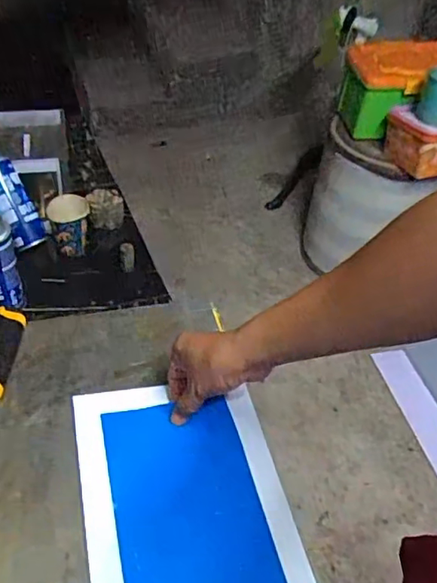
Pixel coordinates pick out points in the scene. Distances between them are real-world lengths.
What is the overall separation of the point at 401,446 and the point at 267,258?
814 millimetres

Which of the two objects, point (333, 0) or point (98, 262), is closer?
point (98, 262)

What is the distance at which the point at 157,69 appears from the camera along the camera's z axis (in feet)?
7.138

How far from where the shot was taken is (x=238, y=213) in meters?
2.198

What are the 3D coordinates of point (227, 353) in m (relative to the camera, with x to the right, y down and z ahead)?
(0.008, 0.059, 0.537)

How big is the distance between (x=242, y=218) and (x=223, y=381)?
5.469ft

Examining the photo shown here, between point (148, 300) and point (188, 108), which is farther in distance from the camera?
point (188, 108)

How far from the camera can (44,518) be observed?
0.519 m

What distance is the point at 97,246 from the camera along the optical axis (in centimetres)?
112.0

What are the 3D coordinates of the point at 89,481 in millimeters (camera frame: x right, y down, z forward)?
(-134, 197, 563)

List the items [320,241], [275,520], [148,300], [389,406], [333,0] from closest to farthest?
[275,520], [148,300], [389,406], [320,241], [333,0]

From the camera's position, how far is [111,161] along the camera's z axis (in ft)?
7.576

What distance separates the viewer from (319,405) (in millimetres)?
1589

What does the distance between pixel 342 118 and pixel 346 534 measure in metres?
1.146

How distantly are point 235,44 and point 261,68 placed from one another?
175 millimetres

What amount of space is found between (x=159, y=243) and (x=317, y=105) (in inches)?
34.92

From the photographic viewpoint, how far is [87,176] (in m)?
1.246

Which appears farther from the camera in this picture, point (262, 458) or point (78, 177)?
point (78, 177)

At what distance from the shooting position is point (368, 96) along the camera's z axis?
5.450 feet

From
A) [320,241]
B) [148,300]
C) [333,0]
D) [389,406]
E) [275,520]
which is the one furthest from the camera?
[333,0]

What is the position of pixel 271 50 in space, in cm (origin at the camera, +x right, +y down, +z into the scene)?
(19.6, -92.1, 228.8)

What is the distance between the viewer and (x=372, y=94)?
1658 mm

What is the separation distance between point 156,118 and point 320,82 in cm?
66.9
